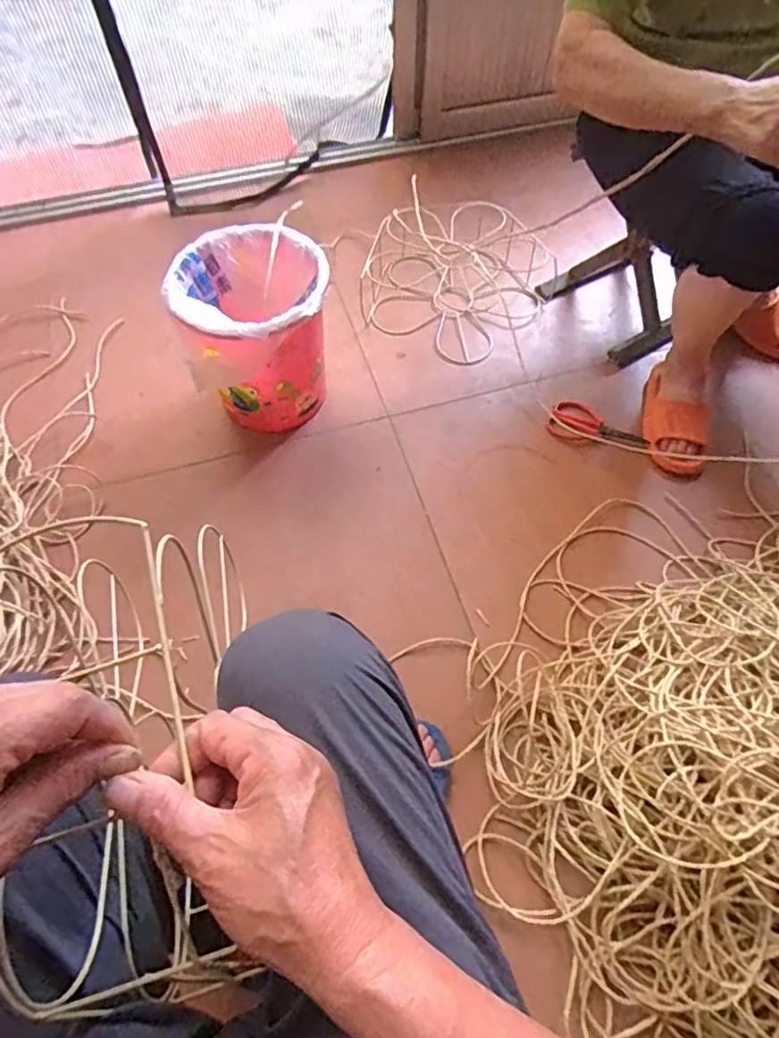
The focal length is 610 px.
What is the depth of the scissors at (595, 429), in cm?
109.9
